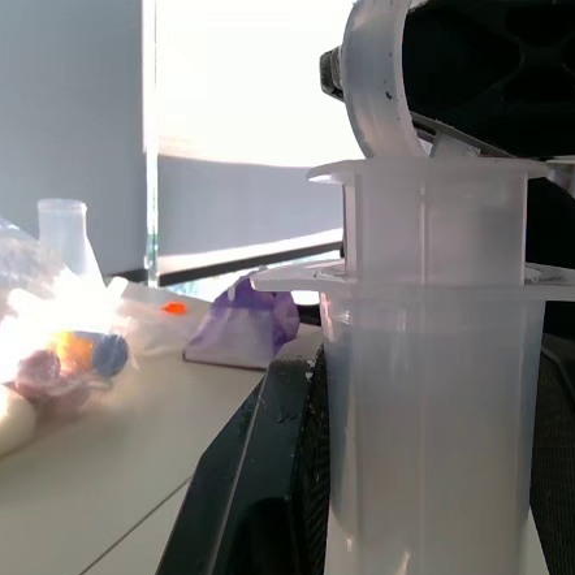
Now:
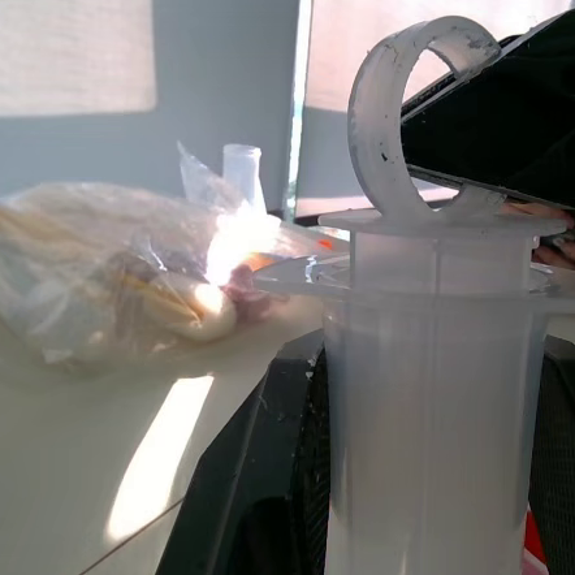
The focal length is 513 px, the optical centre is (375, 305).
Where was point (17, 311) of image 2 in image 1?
out of view
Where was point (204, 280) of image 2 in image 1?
out of view
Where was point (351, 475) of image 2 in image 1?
moved
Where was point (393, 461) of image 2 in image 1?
moved
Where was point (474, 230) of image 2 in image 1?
moved
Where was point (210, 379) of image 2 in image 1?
out of view
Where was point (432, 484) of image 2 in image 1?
moved
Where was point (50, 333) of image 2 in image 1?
out of view
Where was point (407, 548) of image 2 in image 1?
moved
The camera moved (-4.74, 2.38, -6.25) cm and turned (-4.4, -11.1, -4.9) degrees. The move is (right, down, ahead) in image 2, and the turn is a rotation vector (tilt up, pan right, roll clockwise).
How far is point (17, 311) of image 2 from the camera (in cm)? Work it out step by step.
In image 1: out of view, so can't triangulate
Estimated depth ~ 39.5 cm
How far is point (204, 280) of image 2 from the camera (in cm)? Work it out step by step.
In image 1: out of view, so can't triangulate
Estimated depth ~ 44.9 cm
